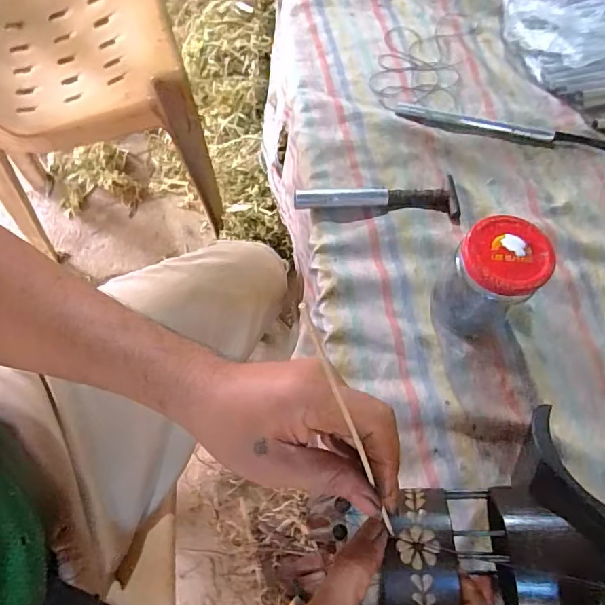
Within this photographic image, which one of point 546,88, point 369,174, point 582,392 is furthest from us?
point 546,88

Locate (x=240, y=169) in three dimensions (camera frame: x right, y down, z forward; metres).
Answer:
(-0.137, -0.287, 1.036)

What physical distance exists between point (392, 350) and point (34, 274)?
0.28m

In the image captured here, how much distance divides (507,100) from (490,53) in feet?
0.25

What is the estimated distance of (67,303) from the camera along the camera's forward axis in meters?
0.29

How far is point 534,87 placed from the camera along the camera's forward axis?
0.56 m

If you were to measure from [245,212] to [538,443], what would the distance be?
832mm

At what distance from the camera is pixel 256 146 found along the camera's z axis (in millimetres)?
1023

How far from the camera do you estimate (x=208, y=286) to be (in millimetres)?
506

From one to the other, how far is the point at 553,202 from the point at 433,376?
226mm

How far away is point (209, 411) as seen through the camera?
0.26 meters

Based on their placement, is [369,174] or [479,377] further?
[369,174]

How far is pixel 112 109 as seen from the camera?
729 mm

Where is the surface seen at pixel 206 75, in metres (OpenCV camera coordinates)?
(-0.219, -0.513, 1.090)

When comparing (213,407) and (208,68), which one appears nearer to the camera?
(213,407)

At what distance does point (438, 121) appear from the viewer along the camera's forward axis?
1.738 ft

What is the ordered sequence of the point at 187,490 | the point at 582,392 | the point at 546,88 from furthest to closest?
the point at 187,490
the point at 546,88
the point at 582,392

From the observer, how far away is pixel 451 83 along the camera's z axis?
0.56 m

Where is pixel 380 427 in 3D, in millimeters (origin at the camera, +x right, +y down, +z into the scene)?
(39, 63, 233)

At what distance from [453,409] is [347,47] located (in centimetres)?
44.4

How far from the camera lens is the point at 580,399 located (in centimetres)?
40.0

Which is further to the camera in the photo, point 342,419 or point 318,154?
point 318,154

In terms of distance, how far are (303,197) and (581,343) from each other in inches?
11.24
